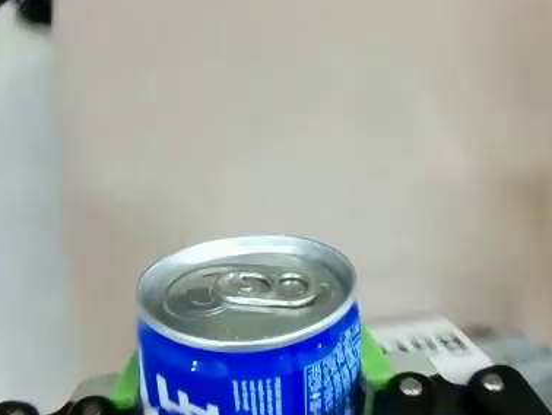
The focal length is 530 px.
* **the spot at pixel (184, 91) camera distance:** 33 centimeters.
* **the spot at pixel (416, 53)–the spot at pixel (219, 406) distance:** 34 centimeters.
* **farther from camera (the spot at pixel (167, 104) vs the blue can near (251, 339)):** The spot at pixel (167, 104).
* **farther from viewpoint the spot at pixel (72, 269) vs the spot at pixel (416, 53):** The spot at pixel (416, 53).
